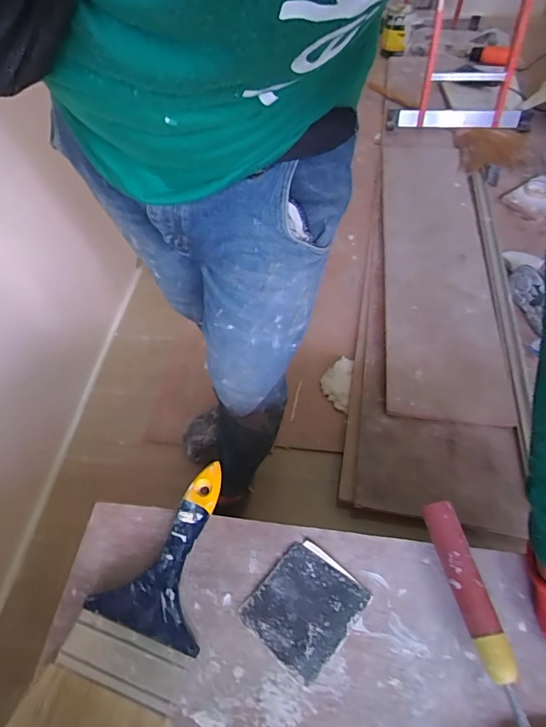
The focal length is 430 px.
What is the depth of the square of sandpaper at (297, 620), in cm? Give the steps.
Endpoints: (341, 565), (269, 650)
True size ≈ 8.9 cm
Size in the image = √((341 − 269)² + (650 − 565)²) = 111 px
Depth = focal length × true size ÷ size in the image = 430 × 8.9 ÷ 111 = 34.5 cm
